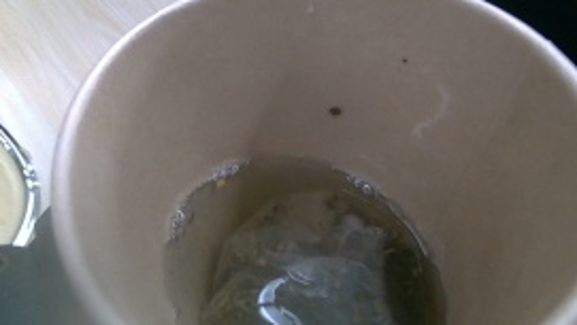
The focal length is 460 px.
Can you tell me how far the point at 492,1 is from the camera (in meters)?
0.800

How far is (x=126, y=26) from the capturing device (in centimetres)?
40.8

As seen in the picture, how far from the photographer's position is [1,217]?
0.469ft

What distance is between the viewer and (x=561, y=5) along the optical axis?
707 millimetres

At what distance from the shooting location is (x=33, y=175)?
0.141m

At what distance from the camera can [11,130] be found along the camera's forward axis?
29.7 centimetres

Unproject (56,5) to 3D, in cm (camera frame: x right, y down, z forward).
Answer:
(-20.8, -14.1, 39.5)

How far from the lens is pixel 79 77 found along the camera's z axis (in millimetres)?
349

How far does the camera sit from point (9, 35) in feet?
1.153

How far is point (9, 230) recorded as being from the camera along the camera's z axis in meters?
0.135
